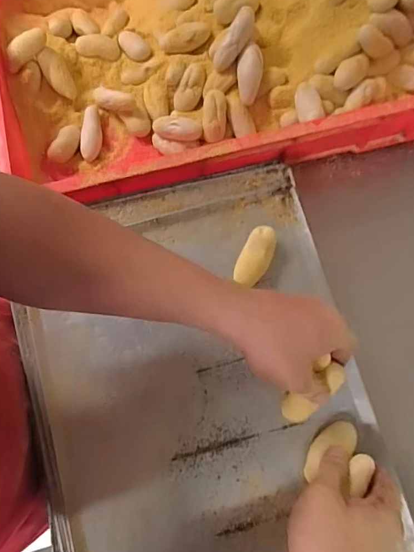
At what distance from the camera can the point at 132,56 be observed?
630 millimetres

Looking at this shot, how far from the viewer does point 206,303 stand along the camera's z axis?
326 millimetres

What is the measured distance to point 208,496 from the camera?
0.422m

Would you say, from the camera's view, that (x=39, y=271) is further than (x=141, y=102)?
No

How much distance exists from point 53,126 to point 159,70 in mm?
176

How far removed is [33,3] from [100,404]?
63.1 centimetres

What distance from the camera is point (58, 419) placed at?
434 millimetres

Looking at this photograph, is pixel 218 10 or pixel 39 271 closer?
pixel 39 271

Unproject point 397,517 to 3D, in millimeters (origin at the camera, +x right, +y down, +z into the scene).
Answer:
(150, 196, 350)

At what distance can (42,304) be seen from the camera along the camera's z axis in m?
0.323

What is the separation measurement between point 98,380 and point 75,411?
0.132 ft

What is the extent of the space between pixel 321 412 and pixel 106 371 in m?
0.233

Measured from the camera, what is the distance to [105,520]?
410 millimetres

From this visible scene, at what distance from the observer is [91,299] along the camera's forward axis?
1.064ft

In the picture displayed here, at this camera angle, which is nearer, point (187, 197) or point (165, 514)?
point (165, 514)

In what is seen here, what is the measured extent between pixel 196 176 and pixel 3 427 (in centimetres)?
35.6

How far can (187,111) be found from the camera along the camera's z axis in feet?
1.994

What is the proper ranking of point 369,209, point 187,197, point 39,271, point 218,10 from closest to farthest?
point 39,271 < point 187,197 < point 218,10 < point 369,209

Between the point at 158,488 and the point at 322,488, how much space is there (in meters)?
0.165

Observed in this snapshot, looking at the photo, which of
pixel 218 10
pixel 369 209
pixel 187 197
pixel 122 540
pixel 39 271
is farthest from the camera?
pixel 369 209

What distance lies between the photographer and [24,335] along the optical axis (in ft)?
1.498

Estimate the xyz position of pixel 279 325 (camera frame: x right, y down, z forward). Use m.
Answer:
(0.055, 0.042, 0.349)

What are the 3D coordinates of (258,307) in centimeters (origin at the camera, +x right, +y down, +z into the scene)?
(3.8, 2.7, 34.3)
